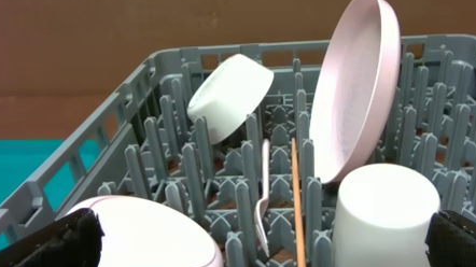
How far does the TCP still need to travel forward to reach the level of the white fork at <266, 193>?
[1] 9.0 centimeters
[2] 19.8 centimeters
[2]
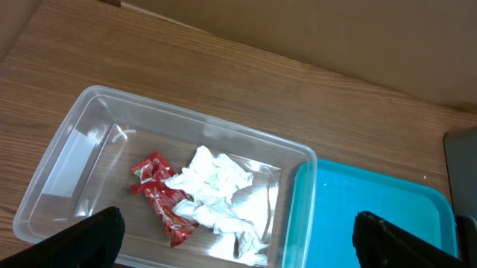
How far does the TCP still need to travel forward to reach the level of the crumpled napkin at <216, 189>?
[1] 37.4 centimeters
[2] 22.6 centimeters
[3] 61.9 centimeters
[2]
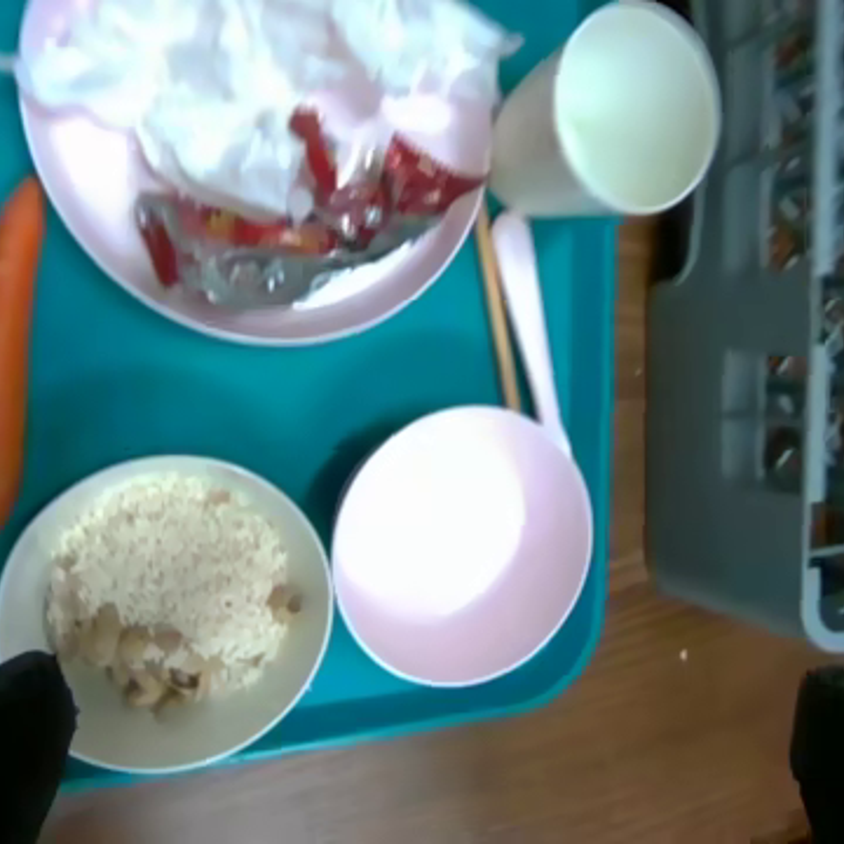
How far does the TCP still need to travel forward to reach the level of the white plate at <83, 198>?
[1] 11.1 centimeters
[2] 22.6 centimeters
[2]
